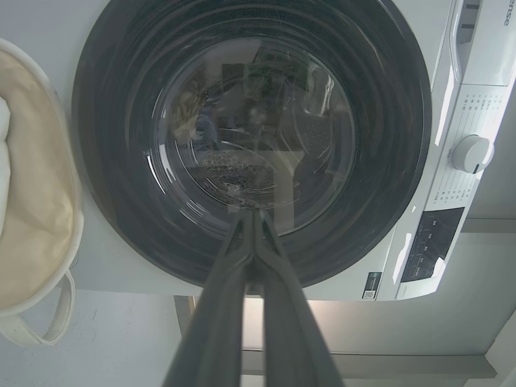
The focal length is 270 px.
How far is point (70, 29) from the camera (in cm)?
33.8
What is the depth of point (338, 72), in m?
0.361
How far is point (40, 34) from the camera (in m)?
0.342
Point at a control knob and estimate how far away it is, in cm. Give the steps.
Location: (472, 153)
Edge pixels: (464, 171), (473, 134)
Size in pixels = √((473 − 464)² + (171 − 134)²) = 38 px
Real size ≈ 6.1 cm
Distance from the camera = focal length × real size ÷ size in pixels = 270 × 6.1 ÷ 38 = 43.3 cm
